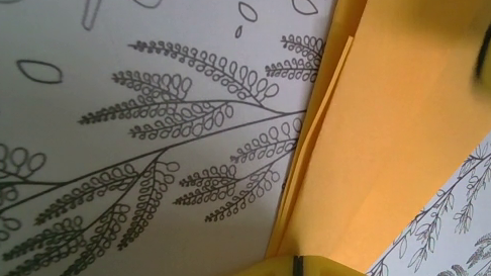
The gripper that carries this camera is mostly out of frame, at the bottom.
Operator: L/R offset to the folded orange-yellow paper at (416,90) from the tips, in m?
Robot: right 0.032 m
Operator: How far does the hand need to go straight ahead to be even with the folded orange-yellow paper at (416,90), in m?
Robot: 0.031 m
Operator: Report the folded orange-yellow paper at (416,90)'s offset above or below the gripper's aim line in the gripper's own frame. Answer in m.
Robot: up 0.035 m
